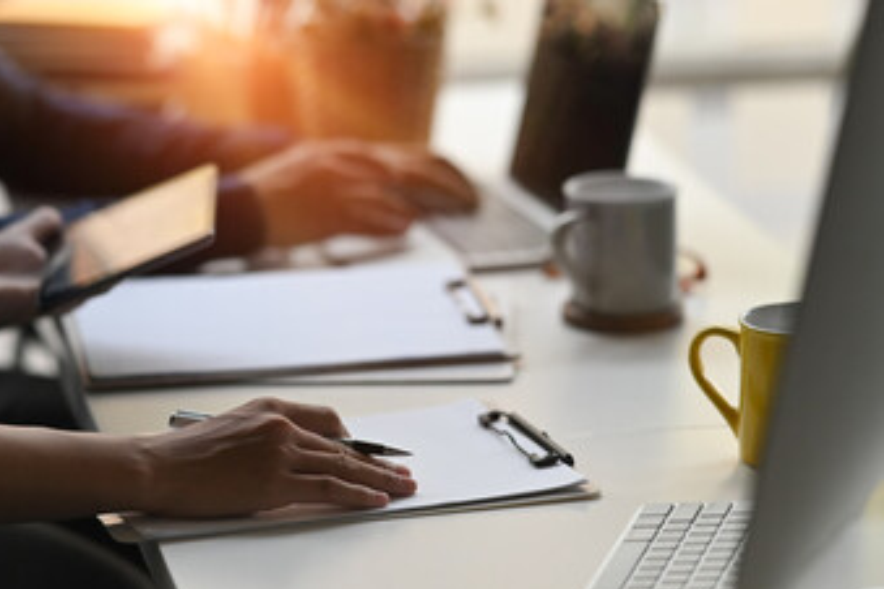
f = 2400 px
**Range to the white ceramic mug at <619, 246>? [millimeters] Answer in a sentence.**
From where the picture was taken, the white ceramic mug at <619, 246> is about 1648 millimeters away.

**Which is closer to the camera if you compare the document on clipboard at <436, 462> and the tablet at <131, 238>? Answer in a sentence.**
Of the document on clipboard at <436, 462> and the tablet at <131, 238>, the lower depth value goes to the document on clipboard.

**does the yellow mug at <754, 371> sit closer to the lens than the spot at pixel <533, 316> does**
Yep

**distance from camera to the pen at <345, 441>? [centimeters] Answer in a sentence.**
Along the camera's viewing axis, the pen at <345, 441> is 140.5 centimeters out.

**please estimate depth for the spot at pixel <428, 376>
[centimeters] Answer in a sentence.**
Looking through the camera, the spot at pixel <428, 376> is about 157.8 centimeters away.

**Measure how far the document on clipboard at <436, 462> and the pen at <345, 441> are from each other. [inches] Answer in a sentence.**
The estimated distance from the pen at <345, 441> to the document on clipboard at <436, 462> is 2.3 inches.

